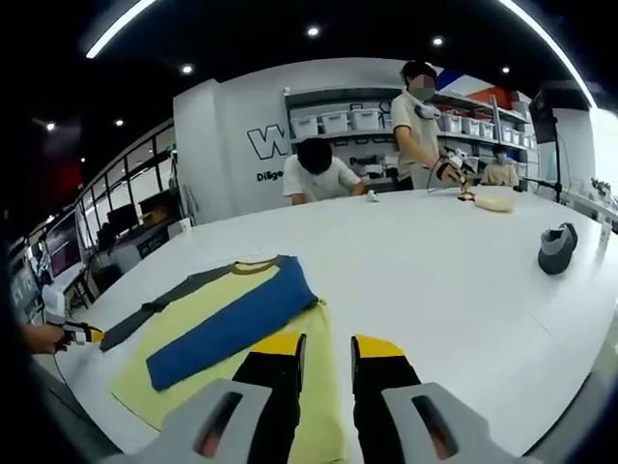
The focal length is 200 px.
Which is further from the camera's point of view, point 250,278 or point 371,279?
point 250,278

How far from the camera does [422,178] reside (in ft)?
3.78

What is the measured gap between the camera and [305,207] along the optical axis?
105.3cm

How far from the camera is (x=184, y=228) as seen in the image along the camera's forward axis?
1005mm

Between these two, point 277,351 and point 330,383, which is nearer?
point 277,351

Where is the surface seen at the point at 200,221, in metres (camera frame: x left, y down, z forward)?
(1.666, -0.287, 2.502)

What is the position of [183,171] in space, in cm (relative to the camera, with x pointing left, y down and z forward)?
(185.3, -96.6, 222.3)

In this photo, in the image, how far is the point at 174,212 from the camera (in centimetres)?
221.9

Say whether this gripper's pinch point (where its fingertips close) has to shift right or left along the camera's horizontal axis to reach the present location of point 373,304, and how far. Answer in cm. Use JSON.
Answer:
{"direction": "right", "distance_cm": 7.4}

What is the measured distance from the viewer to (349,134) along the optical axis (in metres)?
1.95

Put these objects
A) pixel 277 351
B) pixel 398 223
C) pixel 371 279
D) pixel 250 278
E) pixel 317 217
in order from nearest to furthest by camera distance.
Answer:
pixel 277 351 → pixel 371 279 → pixel 250 278 → pixel 398 223 → pixel 317 217

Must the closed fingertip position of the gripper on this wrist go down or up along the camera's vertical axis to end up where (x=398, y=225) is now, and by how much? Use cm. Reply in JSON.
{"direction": "up", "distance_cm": 10.8}

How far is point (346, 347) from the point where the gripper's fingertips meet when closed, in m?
0.14

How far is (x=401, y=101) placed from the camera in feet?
3.38

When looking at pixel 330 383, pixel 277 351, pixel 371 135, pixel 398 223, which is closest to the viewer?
pixel 277 351

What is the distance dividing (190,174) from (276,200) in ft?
4.25

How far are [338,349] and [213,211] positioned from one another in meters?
2.75

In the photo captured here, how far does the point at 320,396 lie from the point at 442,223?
59.7 centimetres

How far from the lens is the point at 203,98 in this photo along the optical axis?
191.4 cm

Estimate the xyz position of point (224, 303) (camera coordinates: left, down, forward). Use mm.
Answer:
(189, 120, 362)

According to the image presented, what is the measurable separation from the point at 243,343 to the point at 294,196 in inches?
43.84

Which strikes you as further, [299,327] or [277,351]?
[299,327]

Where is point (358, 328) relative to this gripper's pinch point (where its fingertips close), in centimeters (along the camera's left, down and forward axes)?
(-4.4, 6.5, 14.0)

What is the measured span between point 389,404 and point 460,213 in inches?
30.95

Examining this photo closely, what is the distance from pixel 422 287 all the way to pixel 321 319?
18.3cm

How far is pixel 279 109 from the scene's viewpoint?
90.85 inches

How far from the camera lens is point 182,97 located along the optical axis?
1.84 m
